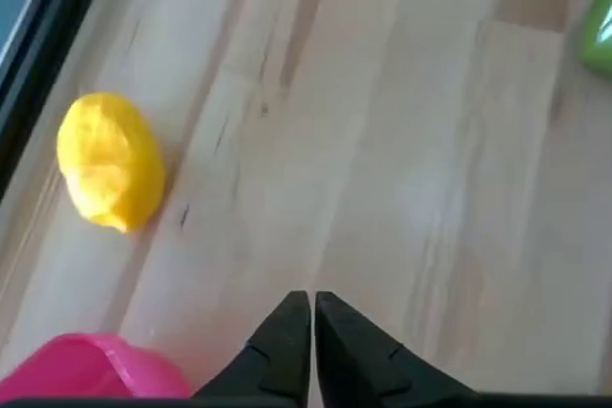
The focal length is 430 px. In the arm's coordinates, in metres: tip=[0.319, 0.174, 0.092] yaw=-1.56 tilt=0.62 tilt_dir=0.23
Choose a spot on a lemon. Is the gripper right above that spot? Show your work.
Lemon: pixel (108, 146)
Where the gripper would land: (329, 330)
Error right in the picture ≈ -0.093 m
Error up in the picture ≈ 0.079 m
Picture right, in the arm's axes = (cos(yaw), sin(yaw)) = (cos(-1.56), sin(-1.56)) = (0.011, -1.000)
Picture up, in the arm's axes = (-sin(yaw), cos(yaw)) = (1.000, 0.011)
Move = error right × picture right + error up × picture up = -0.093 × (0.011, -1.000) + 0.079 × (1.000, 0.011) = (0.078, 0.094) m
Target = tip + move = (0.319, 0.174) + (0.078, 0.094) = (0.397, 0.268) m
Distance to move = √(0.078² + 0.094²) = 0.122 m
Lined up (within 0.02 m)? 0.122 ≥ 0.02, so no
